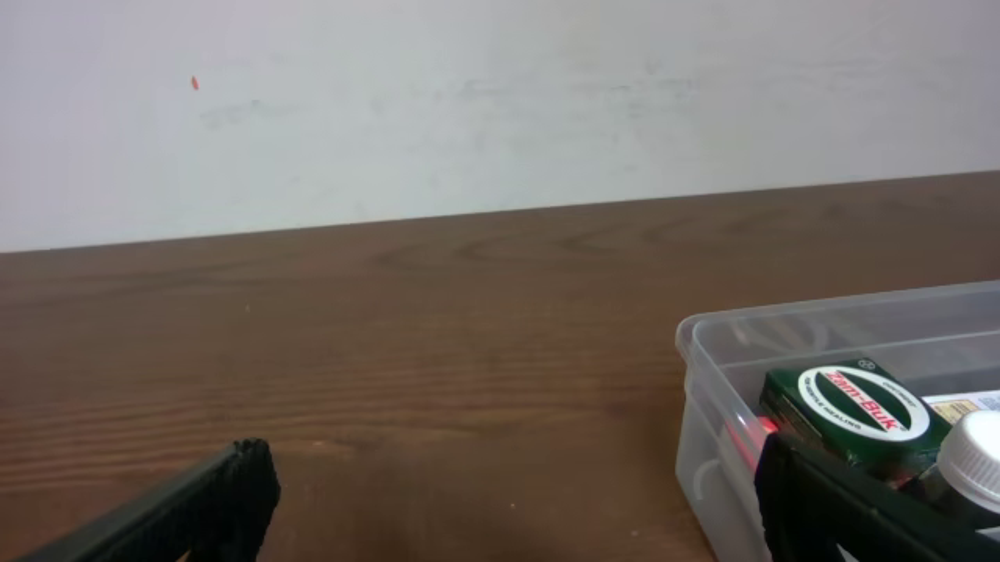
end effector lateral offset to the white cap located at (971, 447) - Right by 15.1 cm
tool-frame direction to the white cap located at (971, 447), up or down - Down
